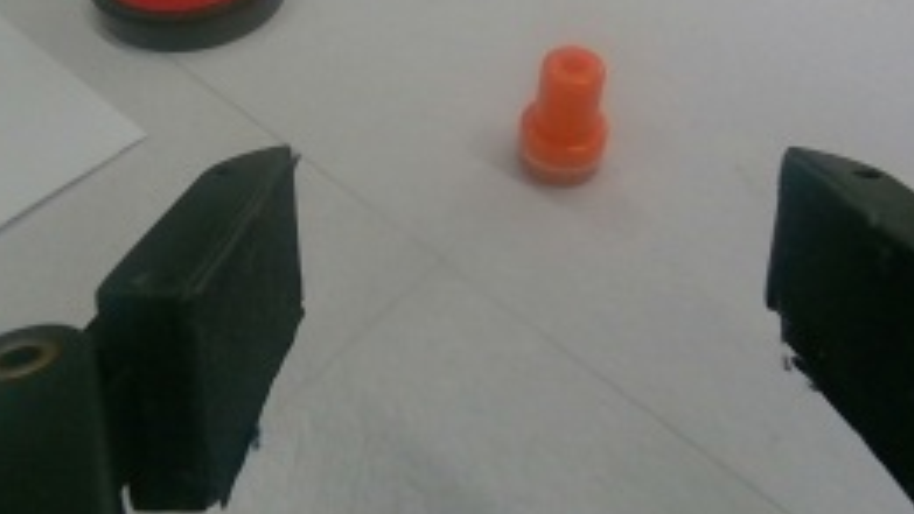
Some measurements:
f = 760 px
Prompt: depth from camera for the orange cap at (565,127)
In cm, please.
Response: Around 21.6 cm.

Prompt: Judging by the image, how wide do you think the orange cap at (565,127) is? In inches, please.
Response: Around 0.9 in.

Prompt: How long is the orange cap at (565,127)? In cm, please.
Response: Around 4.0 cm.

